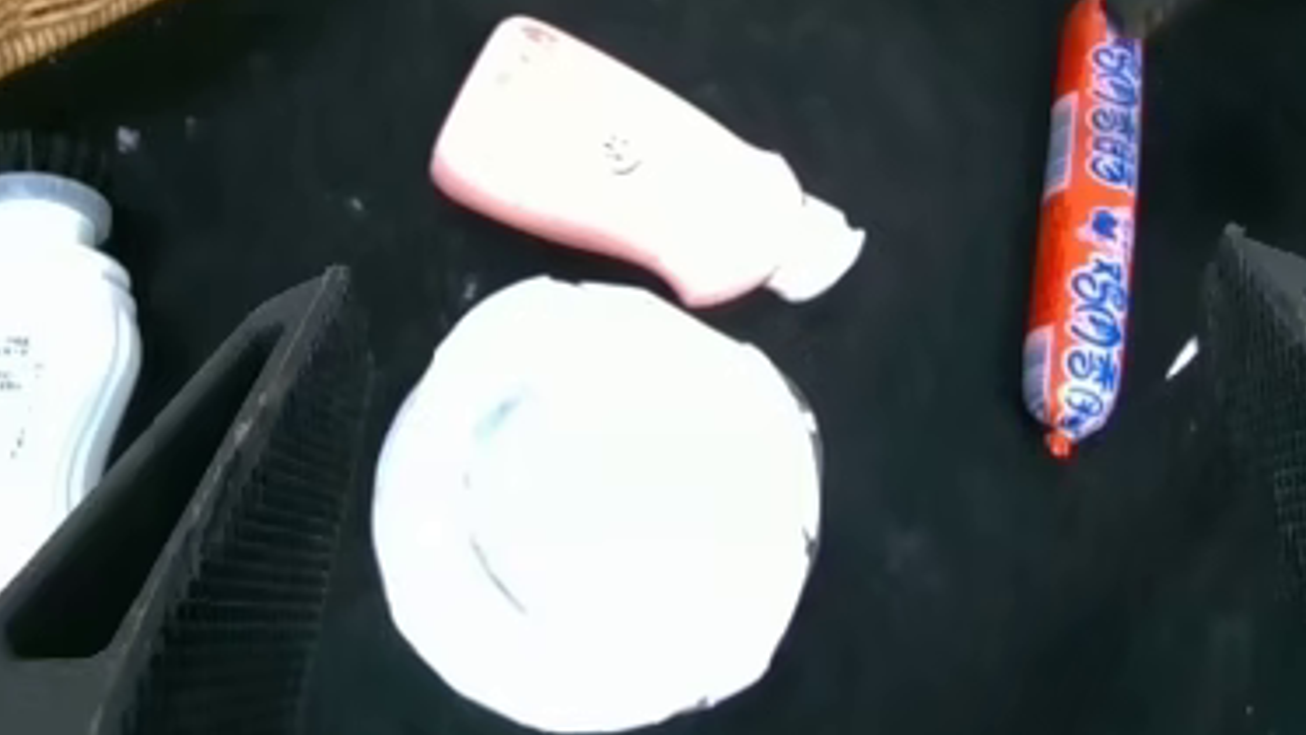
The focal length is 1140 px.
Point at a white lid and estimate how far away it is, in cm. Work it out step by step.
Location: (828, 239)
Edge pixels: (800, 297), (838, 211)
Size in pixels = √((838 - 800)² + (297 - 211)²) = 94 px
Actual size ≈ 2.7 cm
Depth = focal length · actual size / size in pixels = 1140 · 2.7 / 94 = 32.7 cm
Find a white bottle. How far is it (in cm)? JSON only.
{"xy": [19, 348], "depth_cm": 21.7}
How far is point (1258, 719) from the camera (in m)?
0.33
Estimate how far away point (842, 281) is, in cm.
33.3
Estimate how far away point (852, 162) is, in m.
0.35
